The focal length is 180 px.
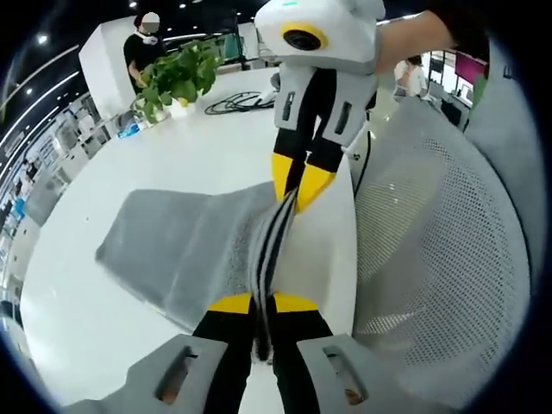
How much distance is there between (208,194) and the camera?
11.58 inches

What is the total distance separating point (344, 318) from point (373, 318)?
3.6cm

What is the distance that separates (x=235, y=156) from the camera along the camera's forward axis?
1.167 feet

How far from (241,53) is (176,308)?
6.478 feet

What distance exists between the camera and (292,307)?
0.086 metres

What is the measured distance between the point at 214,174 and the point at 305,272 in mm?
237

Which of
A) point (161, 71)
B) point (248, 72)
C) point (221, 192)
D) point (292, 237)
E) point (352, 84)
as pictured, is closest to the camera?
point (352, 84)

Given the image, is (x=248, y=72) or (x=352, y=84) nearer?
(x=352, y=84)

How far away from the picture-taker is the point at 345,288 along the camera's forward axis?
7.08 inches

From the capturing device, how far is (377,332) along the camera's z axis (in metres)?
0.139

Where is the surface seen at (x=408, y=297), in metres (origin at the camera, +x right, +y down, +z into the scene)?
(0.141, 0.090, 0.132)

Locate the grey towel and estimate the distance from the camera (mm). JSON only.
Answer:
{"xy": [178, 246], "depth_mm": 228}

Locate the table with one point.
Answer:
(104,336)

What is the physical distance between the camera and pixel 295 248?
21.8 cm

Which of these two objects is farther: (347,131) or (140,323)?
(140,323)

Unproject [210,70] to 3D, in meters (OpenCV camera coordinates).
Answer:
(-0.209, -0.482, 0.467)

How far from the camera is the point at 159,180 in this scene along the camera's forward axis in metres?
0.342

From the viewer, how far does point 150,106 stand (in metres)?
0.483

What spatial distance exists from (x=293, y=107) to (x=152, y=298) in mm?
270
